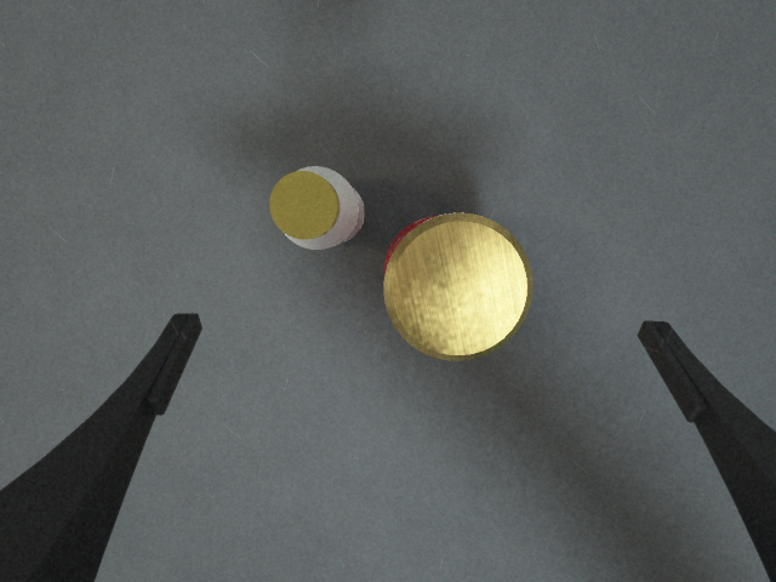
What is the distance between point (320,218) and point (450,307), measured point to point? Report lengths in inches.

3.0 inches

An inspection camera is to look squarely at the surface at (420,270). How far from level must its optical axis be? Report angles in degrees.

90°

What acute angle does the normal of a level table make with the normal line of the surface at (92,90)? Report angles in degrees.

0°

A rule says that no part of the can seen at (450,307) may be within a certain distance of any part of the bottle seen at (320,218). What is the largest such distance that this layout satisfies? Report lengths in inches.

0.9 inches

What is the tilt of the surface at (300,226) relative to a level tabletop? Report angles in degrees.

0°

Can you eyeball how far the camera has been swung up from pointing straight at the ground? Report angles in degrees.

8°

